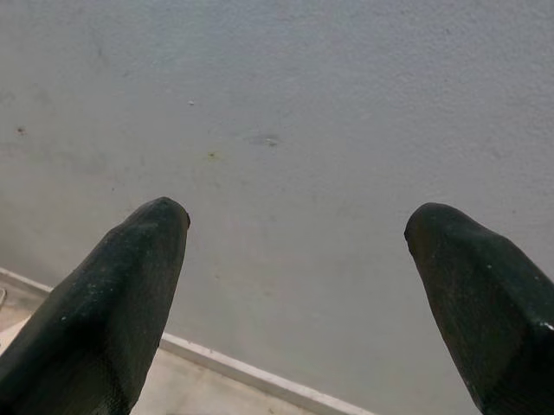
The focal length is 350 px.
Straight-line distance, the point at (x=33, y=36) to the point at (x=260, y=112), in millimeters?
255 mm
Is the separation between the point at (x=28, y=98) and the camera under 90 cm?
yes
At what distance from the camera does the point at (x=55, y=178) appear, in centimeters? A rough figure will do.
54 cm
